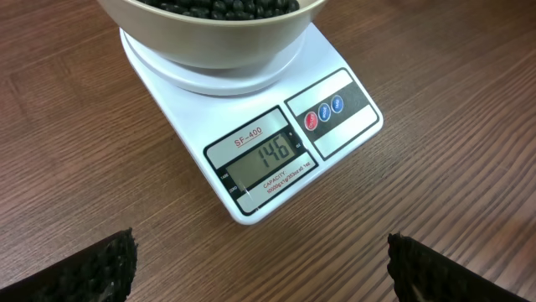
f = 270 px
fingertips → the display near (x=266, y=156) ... 107 millimeters
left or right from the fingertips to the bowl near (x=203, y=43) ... left
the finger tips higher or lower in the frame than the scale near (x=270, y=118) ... lower
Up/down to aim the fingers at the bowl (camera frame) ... up
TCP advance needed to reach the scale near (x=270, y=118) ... 124 millimeters
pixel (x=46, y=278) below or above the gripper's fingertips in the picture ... below
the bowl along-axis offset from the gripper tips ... 77 millimeters
